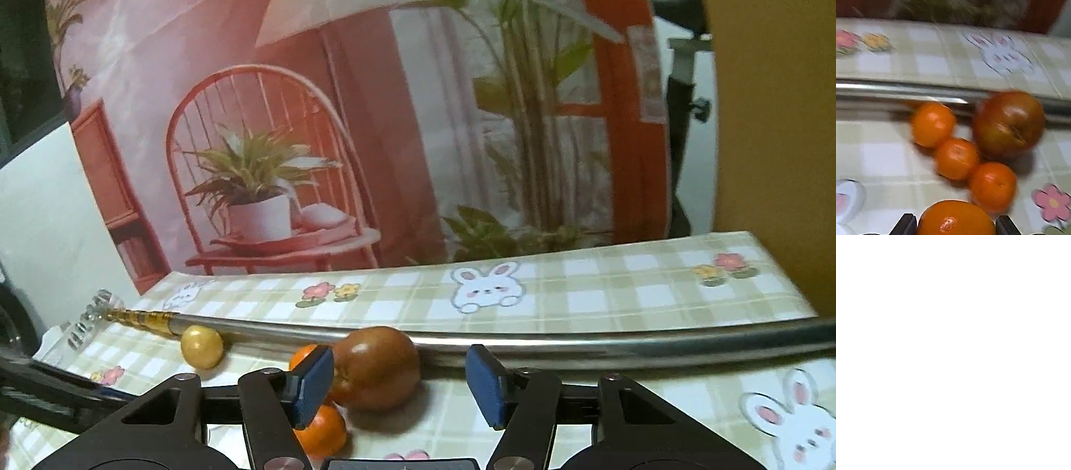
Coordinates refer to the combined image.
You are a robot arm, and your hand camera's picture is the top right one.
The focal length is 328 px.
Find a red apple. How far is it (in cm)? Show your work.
Pixel: (1007, 123)
Edges: (975, 142), (1042, 107)
Size in the image = √((1042 - 975)² + (142 - 107)²) = 76 px
True size ≈ 6.3 cm
Depth = focal length · true size / size in the image = 328 · 6.3 / 76 = 27.2 cm
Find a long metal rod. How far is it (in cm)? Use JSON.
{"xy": [855, 91], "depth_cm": 26.5}
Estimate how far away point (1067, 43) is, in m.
0.501
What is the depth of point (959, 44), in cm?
39.8
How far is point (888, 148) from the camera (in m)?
0.267
